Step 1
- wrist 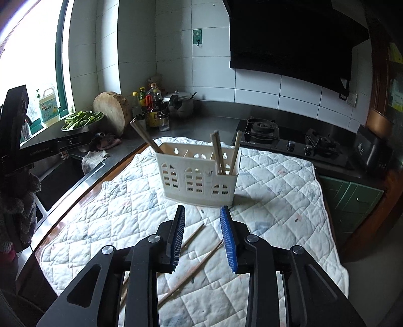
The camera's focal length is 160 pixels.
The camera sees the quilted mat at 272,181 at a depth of 486 mm.
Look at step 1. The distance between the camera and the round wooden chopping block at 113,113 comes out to 750 mm.
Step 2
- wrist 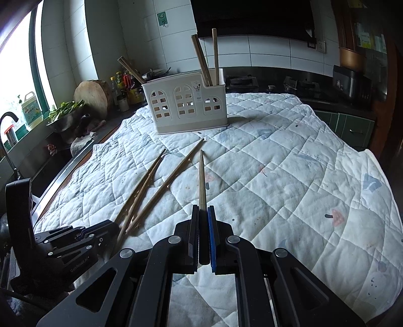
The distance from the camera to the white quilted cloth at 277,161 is 253 mm.
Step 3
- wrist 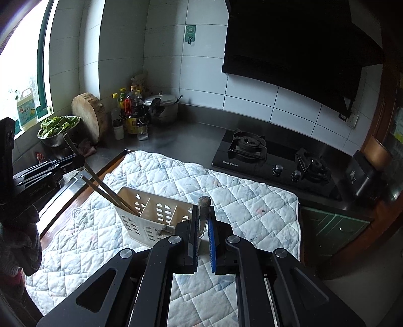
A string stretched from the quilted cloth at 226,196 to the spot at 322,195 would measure 535 mm.
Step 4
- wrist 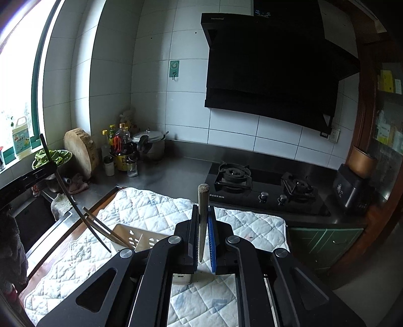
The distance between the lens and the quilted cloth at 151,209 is 599 mm.
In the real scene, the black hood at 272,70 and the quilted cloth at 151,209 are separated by 1001 mm, point to point.
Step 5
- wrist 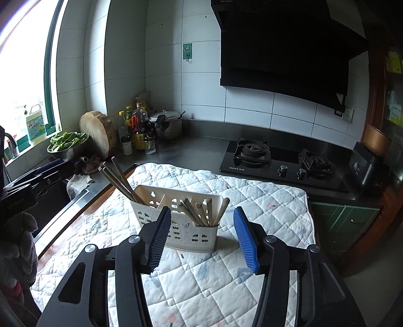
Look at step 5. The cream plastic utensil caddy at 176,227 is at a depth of 307 mm.
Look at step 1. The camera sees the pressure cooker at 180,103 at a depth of 963 mm.
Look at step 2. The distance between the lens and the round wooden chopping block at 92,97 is 673 mm.
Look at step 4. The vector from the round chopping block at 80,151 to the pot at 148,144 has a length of 435 mm.
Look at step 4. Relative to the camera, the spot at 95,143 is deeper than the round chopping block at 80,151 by 185 mm.
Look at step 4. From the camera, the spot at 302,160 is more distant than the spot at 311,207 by 306 mm.
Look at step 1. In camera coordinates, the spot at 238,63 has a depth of 843 mm.
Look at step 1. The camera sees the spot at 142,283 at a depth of 50 mm.
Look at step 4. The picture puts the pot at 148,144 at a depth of 938 mm.
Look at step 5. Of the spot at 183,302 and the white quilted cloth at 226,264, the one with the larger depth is the white quilted cloth at 226,264.
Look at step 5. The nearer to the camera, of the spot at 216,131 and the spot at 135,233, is the spot at 135,233.
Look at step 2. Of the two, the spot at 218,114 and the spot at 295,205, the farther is the spot at 218,114.
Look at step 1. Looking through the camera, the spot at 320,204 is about 378 mm away.
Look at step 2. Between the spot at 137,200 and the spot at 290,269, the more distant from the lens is the spot at 137,200.
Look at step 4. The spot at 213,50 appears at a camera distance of 736 mm.
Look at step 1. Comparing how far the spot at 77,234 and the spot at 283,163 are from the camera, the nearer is the spot at 77,234.
